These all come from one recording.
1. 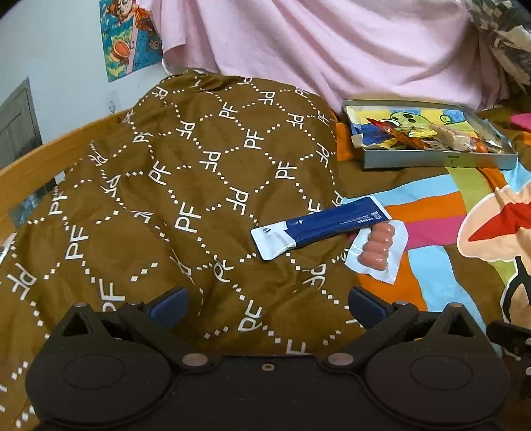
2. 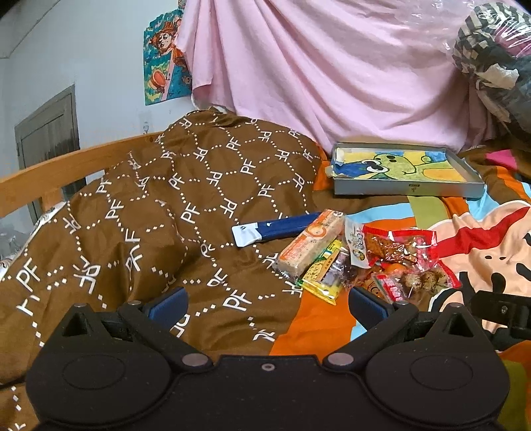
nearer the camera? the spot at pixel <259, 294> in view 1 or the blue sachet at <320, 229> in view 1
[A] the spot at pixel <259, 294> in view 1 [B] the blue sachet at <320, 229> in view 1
A

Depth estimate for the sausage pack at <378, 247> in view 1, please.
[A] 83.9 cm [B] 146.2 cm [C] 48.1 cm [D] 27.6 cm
D

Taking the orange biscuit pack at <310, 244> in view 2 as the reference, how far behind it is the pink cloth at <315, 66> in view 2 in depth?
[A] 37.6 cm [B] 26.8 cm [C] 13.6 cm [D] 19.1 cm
B

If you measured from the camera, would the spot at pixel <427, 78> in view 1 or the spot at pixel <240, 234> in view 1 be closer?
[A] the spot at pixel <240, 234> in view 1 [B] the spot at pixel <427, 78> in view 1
A

